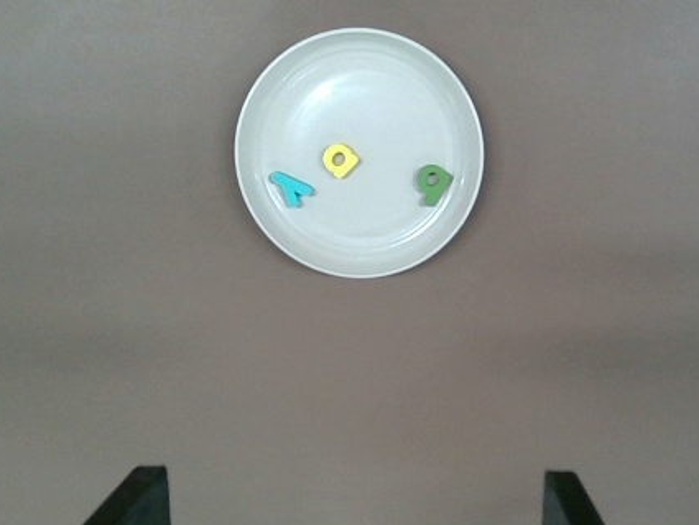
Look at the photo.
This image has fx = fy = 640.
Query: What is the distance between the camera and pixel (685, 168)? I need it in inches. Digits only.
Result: 20
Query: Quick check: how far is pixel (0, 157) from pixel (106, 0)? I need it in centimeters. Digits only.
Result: 16
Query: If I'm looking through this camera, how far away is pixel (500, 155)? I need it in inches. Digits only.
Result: 21
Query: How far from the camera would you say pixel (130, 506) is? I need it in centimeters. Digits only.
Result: 13
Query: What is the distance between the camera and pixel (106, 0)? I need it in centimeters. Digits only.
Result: 52
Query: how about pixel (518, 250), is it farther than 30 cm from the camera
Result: Yes
